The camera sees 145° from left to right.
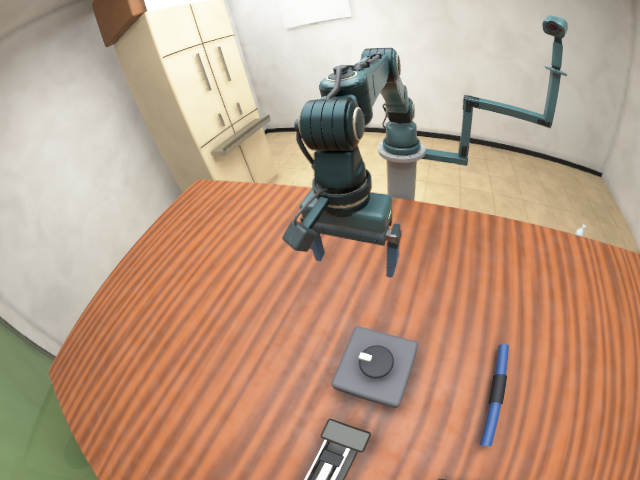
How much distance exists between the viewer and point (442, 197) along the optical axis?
1958 millimetres

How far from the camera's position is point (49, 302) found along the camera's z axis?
1.27m

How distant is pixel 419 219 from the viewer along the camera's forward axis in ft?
2.44

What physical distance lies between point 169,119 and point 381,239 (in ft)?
6.59

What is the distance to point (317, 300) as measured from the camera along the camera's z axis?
0.62m

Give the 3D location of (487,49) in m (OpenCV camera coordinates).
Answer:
(1.723, -1.960, 1.660)

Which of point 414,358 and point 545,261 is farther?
point 545,261

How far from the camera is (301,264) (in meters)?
0.71

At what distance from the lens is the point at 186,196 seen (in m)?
1.15

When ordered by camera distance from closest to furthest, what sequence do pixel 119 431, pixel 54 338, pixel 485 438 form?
pixel 485 438 < pixel 119 431 < pixel 54 338

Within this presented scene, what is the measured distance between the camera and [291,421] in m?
0.42

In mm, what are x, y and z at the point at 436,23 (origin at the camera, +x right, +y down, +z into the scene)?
(1193, -2217, 1713)

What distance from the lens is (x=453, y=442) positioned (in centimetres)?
32.6

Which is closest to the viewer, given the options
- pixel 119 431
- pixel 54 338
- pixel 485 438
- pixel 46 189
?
pixel 485 438

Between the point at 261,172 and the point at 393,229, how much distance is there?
2.33 m

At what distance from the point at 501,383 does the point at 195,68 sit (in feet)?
7.51

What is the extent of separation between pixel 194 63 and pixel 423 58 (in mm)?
2260

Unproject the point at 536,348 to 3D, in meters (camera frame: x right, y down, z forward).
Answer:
(0.501, 0.251, 0.393)

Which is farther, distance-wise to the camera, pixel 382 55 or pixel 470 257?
pixel 470 257

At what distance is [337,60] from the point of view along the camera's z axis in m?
2.49

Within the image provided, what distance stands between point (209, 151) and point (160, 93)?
2.077 ft

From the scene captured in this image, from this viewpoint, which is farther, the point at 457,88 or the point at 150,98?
the point at 457,88

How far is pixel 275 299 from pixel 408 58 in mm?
2840
